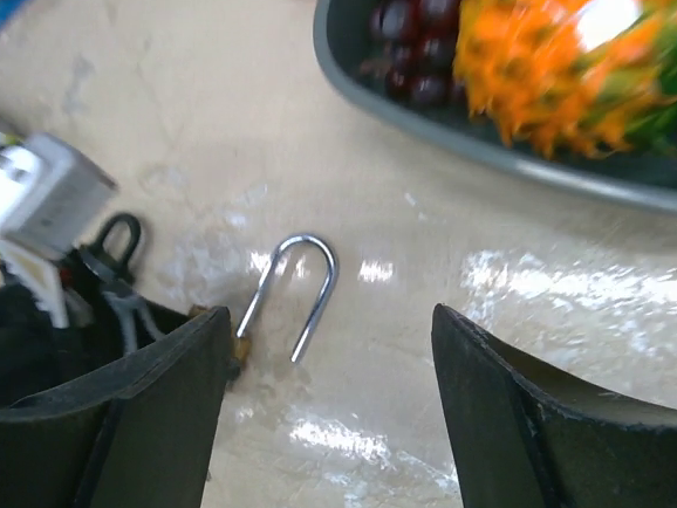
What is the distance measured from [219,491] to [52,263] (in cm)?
20.4

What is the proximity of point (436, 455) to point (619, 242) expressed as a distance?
0.151m

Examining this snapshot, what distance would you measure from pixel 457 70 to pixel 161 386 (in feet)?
0.640

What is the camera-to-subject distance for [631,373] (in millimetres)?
227

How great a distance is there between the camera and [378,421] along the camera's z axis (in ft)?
0.891

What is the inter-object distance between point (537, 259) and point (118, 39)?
0.404 meters

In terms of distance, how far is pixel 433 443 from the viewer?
258 millimetres

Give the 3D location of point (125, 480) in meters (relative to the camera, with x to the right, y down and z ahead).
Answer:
(-0.035, 0.037, 0.074)

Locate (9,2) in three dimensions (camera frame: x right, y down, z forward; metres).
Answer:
(-0.354, -0.271, 0.492)

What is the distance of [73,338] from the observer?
194mm

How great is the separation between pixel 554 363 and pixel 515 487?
0.593 ft

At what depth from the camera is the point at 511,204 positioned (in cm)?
26.2

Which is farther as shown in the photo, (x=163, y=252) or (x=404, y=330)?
(x=163, y=252)

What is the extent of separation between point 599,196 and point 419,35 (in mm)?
118

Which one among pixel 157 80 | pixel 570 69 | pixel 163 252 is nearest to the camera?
pixel 570 69

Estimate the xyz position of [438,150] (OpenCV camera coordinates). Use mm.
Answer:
(61, -63, 283)

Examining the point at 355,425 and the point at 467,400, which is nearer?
the point at 467,400

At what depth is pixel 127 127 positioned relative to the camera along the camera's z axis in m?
0.395

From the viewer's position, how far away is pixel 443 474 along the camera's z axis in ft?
0.831

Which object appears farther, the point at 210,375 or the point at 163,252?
the point at 163,252

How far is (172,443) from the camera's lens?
9.6 centimetres

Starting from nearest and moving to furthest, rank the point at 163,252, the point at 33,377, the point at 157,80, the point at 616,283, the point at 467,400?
the point at 467,400 < the point at 33,377 < the point at 616,283 < the point at 163,252 < the point at 157,80

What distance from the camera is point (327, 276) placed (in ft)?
0.973
